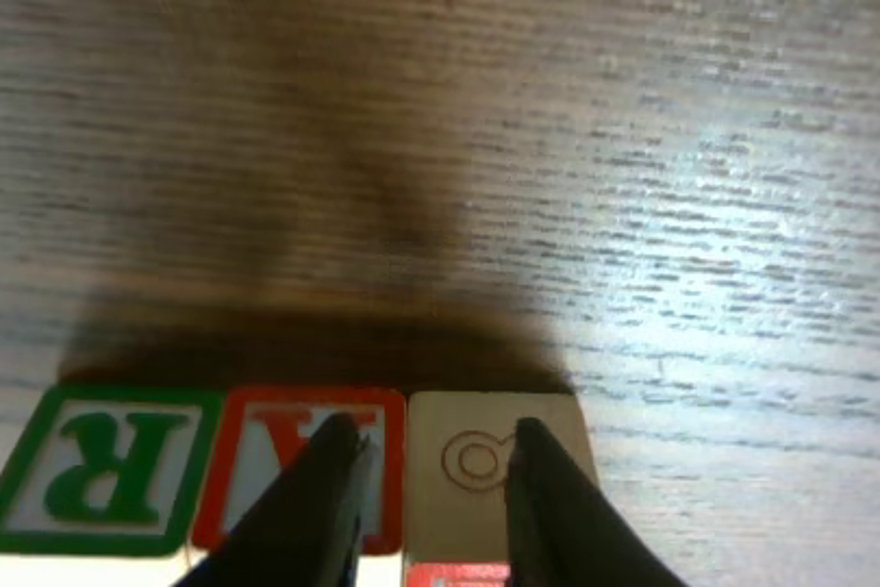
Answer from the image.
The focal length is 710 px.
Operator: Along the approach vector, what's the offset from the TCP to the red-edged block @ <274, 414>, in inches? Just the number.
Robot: 0.7
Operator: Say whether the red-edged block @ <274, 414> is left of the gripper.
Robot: yes
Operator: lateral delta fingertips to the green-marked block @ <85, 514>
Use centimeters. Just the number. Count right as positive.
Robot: -4.9
